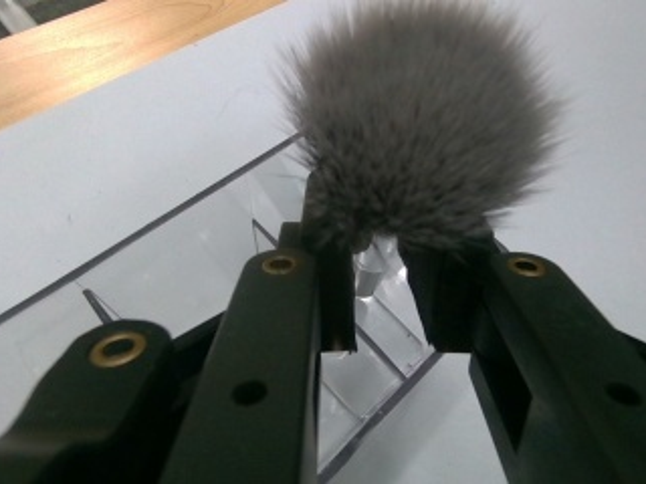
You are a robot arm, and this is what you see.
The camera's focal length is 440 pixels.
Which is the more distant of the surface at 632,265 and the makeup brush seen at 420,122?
the surface at 632,265
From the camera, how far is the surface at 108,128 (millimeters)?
238 millimeters
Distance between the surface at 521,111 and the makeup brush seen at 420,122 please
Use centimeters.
2.0 centimeters
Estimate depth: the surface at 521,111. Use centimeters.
8.3 centimeters
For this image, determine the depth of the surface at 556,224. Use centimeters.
21.9 centimeters
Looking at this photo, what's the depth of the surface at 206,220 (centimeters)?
21.3 centimeters
